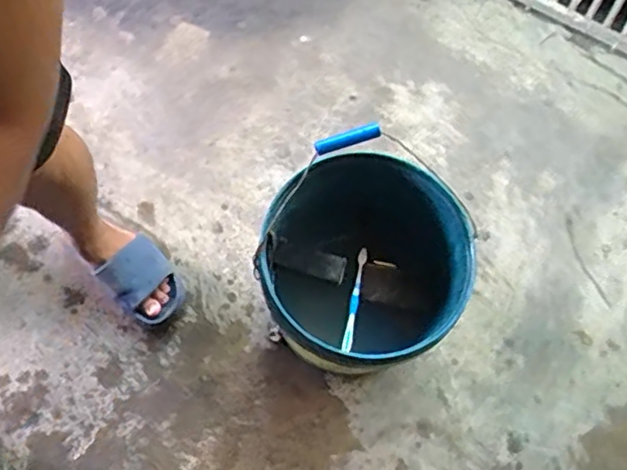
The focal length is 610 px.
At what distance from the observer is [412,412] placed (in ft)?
3.636

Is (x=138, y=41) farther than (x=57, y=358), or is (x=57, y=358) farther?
(x=138, y=41)

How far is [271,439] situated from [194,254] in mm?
377

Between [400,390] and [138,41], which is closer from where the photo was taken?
[400,390]

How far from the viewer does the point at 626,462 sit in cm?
110.8

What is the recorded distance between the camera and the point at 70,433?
3.501 ft

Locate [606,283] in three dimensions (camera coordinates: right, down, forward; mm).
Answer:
(597, 99, 1256)

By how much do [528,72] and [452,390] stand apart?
81.1 cm

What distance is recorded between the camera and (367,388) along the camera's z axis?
1.106 meters

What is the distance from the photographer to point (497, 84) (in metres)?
1.372

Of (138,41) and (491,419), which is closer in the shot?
(491,419)

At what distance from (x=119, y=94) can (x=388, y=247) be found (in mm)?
756

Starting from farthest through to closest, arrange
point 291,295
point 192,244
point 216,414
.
point 192,244 → point 216,414 → point 291,295

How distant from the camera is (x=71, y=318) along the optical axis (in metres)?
1.152

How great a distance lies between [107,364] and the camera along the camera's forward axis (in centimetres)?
111.7

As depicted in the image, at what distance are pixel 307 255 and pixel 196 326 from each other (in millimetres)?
286

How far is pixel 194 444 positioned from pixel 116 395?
0.553ft

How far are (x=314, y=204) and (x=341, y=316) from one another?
0.305 m

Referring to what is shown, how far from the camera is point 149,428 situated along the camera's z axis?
3.518 ft

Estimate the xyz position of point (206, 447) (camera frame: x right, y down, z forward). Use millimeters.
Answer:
(-188, 374, 1065)

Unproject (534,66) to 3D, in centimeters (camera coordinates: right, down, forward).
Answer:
(53.4, -40.9, 148.9)

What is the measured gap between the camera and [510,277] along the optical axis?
49.15 inches

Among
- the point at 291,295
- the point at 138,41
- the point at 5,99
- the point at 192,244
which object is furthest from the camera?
the point at 138,41
